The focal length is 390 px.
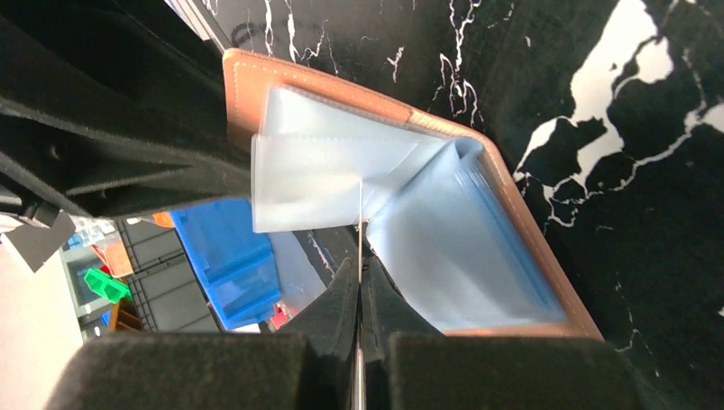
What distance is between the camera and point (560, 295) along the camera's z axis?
11.7cm

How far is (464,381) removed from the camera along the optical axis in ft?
0.100

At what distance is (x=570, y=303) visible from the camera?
117 millimetres

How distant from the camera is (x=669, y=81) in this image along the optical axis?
7.9cm

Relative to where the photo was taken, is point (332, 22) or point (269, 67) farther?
point (332, 22)

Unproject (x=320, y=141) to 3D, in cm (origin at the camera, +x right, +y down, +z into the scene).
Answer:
(-1.4, -2.1, 13.1)

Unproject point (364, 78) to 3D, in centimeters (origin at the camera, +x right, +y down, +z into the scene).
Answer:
(0.1, -5.8, 18.0)

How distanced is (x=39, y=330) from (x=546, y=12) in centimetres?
307.0

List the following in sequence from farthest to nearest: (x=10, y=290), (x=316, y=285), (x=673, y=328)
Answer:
(x=10, y=290) → (x=316, y=285) → (x=673, y=328)

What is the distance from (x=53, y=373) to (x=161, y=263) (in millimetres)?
868

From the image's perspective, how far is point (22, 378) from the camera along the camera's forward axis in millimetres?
2176

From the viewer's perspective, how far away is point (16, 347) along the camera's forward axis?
2.250 metres

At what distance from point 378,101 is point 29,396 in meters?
2.944

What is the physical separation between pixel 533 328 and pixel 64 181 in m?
0.164

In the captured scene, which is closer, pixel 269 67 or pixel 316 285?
pixel 269 67

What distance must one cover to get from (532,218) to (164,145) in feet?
0.387

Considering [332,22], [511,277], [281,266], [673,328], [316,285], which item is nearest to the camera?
[673,328]

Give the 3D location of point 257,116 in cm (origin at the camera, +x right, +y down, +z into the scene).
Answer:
(-3.3, -2.8, 12.4)

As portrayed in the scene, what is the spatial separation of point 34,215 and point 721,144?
0.201 meters

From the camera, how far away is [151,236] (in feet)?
7.672

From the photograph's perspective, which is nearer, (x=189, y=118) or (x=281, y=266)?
(x=189, y=118)

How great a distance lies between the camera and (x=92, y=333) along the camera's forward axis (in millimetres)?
2328

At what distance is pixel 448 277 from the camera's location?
15.1 cm
